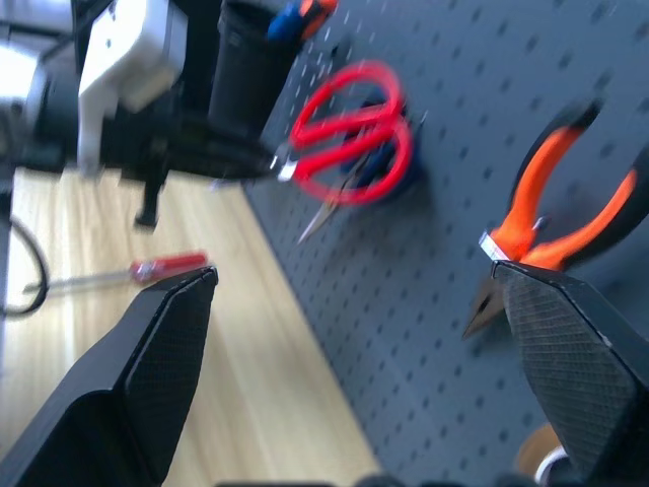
From where the picture was taken, the surface at (404, 430) is about 34 cm away.
From the viewpoint of this photo, the surface at (155, 273) is 44 cm away.
The vector from the surface at (148, 242) to the surface at (621, 213) has a length of 46 cm.
Given the surface at (621, 213) and the surface at (144, 298), the farther one from the lens is the surface at (621, 213).
The range from the camera to the surface at (148, 242) is 48 cm.
The camera sees the surface at (43, 363) at a depth of 34 cm.
The surface at (89, 264) is at a depth of 43 cm.
Taking depth into account, the surface at (404, 430) and the surface at (89, 264) are 36 cm apart.
